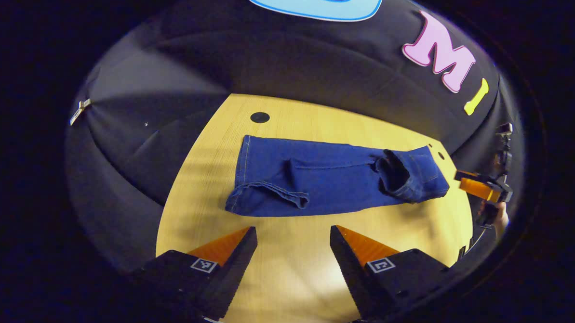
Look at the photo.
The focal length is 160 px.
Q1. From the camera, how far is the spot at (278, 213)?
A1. Roughly 26.1 centimeters.

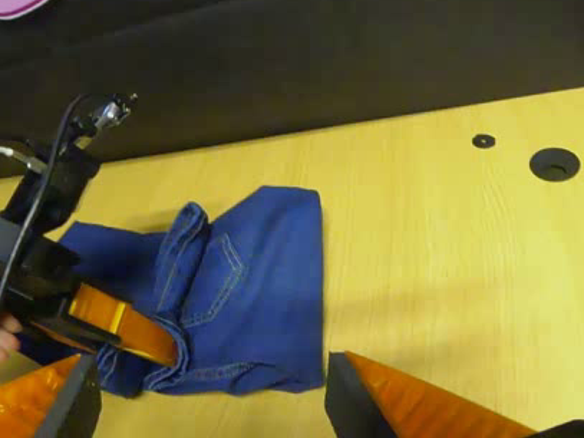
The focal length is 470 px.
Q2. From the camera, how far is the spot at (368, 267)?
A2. Roughly 40.0 centimeters.

